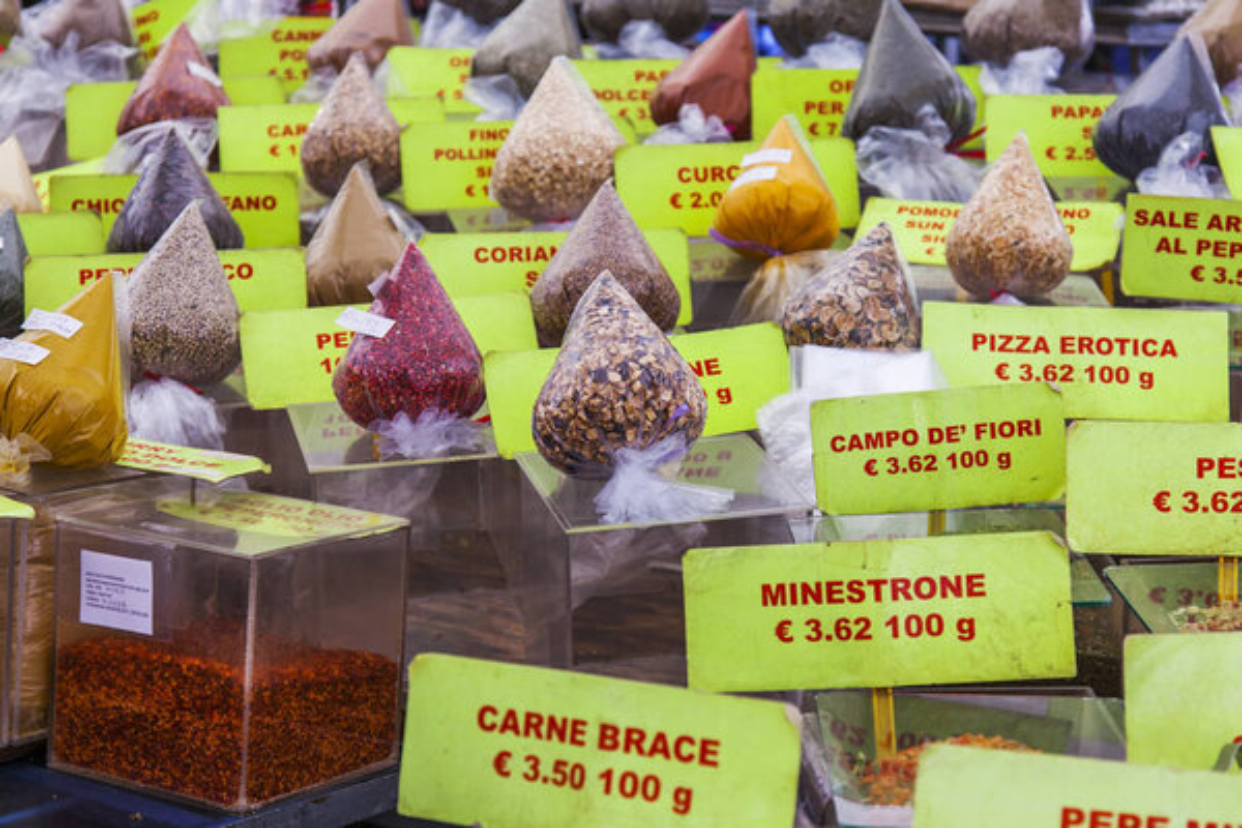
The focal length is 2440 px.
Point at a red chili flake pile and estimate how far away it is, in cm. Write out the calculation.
Pixel: (208, 708)
Edge pixels: (58, 708), (394, 721)
Size in pixels = √((394 - 58)² + (721 - 708)²) = 336 px
Physical size ≈ 14.0 cm
Distance = focal length · physical size / size in pixels = 2440 · 14.0 / 336 = 101.7 cm
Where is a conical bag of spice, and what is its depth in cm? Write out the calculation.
Pixel: (410, 352)
Edge pixels: (394, 419), (425, 257)
Size in pixels = √((425 - 394)² + (419 - 257)²) = 165 px
Physical size ≈ 7.8 cm
Distance = focal length · physical size / size in pixels = 2440 · 7.8 / 165 = 115.3 cm
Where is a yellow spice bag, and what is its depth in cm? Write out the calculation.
Pixel: (779, 199)
Edge pixels: (756, 257), (800, 127)
Size in pixels = √((800 - 756)² + (257 - 127)²) = 137 px
Physical size ≈ 7.7 cm
Distance = focal length · physical size / size in pixels = 2440 · 7.7 / 137 = 137.1 cm
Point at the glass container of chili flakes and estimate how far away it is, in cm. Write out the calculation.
Pixel: (226, 644)
Edge pixels: (56, 636), (400, 648)
Size in pixels = √((400 - 56)² + (648 - 636)²) = 344 px
Physical size ≈ 14.4 cm
Distance = focal length · physical size / size in pixels = 2440 · 14.4 / 344 = 102.1 cm
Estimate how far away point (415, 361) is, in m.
1.16
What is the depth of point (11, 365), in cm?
107.5
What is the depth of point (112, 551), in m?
1.02
